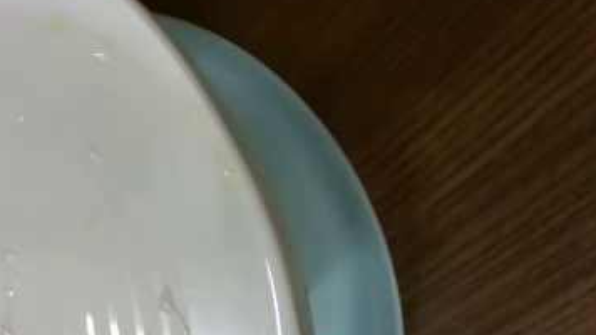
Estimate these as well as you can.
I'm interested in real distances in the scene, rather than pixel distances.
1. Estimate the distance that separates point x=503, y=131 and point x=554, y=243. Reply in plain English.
The Euclidean distance from point x=503, y=131 to point x=554, y=243 measures 3.1 centimetres.
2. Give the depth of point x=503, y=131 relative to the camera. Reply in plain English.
Point x=503, y=131 lies at roughly 13.8 centimetres from the camera.
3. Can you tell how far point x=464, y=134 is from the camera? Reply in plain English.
By my estimate, point x=464, y=134 is 14.2 centimetres from the camera.
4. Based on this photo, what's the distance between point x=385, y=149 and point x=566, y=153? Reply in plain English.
The real-world distance between point x=385, y=149 and point x=566, y=153 is approximately 4.6 centimetres.
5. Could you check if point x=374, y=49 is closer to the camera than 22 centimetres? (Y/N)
Y
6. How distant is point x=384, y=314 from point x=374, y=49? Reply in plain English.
Between point x=374, y=49 and point x=384, y=314, the distance is 7.4 centimetres.
